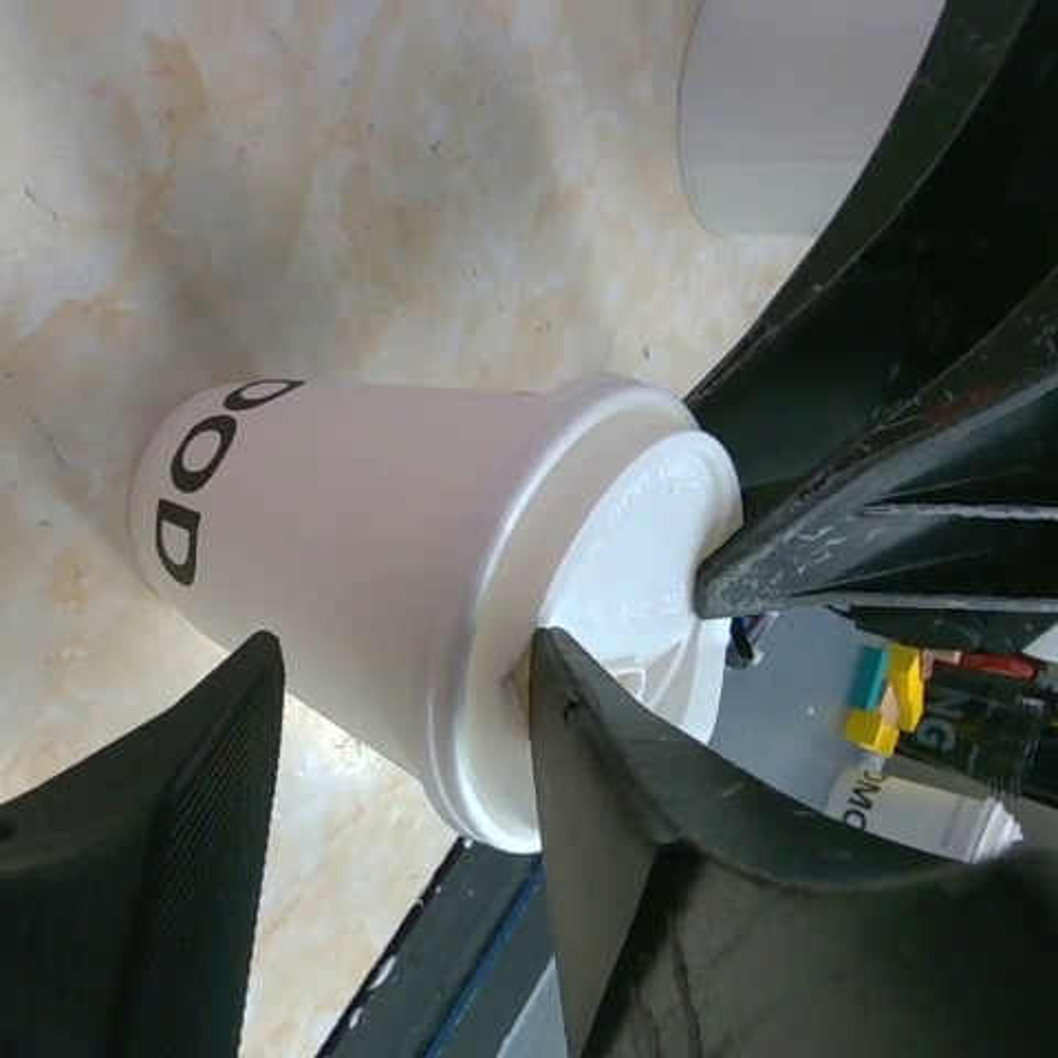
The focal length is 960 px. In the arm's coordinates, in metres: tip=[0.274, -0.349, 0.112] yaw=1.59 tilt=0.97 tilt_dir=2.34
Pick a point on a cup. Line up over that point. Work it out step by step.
Cup: at (397, 523)
Where the gripper would land: (403, 652)
Error right in the picture ≈ 0.008 m
Error up in the picture ≈ 0.018 m
Picture right, in the arm's axes = (cos(yaw), sin(yaw)) = (cos(1.59), sin(1.59)) = (-0.019, 1.000)
Picture up, in the arm's axes = (-sin(yaw), cos(yaw)) = (-1.000, -0.019)
Move = error right × picture right + error up × picture up = 0.008 × (-0.019, 1.000) + 0.018 × (-1.000, -0.019) = (-0.018, 0.008) m
New position = tip + move = (0.274, -0.349) + (-0.018, 0.008) = (0.256, -0.341) m
Length of the move = √((-0.018)² + 0.008²) = 0.01970 m
Lined up already (within 0.02 m)? 0.01970 < 0.02, so yes
